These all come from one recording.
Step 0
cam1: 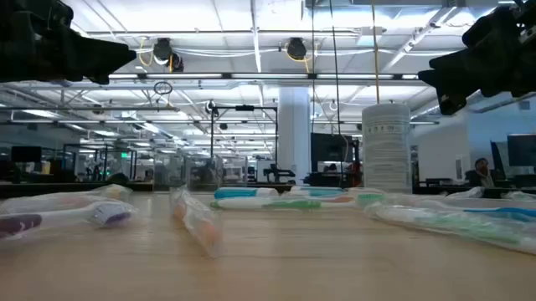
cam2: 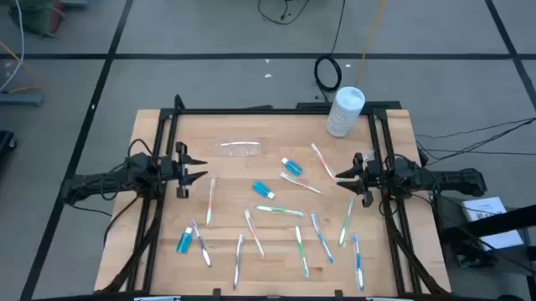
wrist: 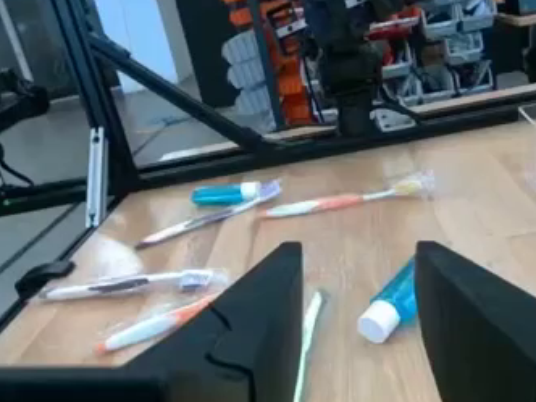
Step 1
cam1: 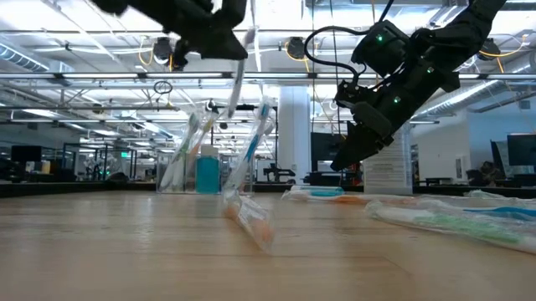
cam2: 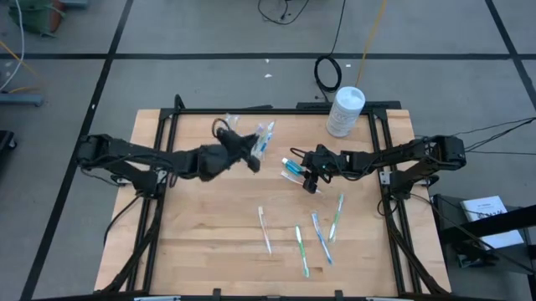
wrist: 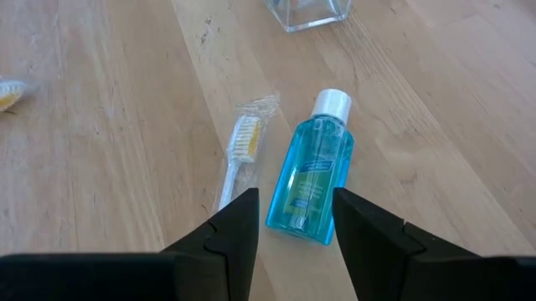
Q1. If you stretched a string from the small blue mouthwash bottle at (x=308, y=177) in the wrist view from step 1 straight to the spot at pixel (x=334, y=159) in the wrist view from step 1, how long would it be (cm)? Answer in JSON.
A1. {"answer_cm": 1.9}

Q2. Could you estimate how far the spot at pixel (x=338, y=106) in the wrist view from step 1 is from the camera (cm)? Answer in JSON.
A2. {"answer_cm": 16.1}

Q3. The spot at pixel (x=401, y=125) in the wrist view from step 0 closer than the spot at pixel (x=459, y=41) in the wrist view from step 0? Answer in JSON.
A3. {"answer": true}

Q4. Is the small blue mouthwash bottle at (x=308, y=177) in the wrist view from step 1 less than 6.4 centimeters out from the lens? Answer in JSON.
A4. {"answer": false}

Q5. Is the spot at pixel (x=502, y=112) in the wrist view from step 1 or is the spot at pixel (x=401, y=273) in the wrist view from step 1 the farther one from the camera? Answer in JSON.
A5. {"answer": "spot at pixel (x=502, y=112) in the wrist view from step 1"}

